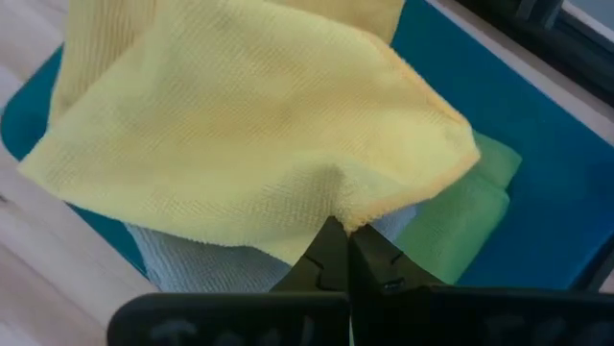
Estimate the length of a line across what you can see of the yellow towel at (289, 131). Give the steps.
True span ≈ 16.9 cm
Edges: (47, 131), (470, 131)
Apparent span = 470 - 47 = 423 px
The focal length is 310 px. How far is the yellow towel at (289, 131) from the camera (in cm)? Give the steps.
Depth = focal length × true span / apparent span = 310 × 16.9 / 423 = 12.4 cm
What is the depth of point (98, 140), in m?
0.119
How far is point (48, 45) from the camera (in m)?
0.222
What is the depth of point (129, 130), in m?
0.119
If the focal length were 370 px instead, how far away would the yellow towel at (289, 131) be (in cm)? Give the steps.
Depth = focal length × true span / apparent span = 370 × 16.9 / 423 = 14.8 cm
